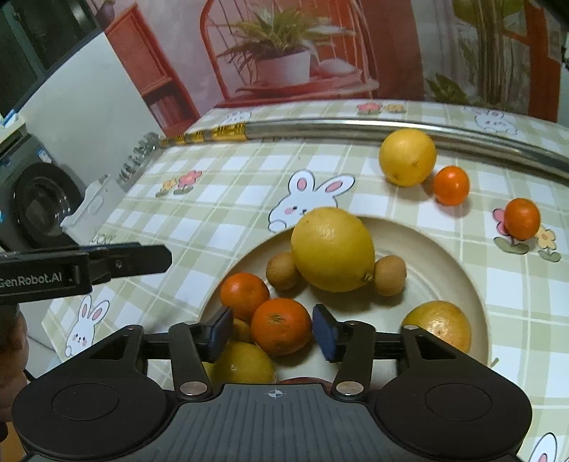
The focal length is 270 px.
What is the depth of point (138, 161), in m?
0.548
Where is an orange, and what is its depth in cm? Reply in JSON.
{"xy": [280, 330], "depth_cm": 14.3}
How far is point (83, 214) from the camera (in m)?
0.914
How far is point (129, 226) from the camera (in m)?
0.361
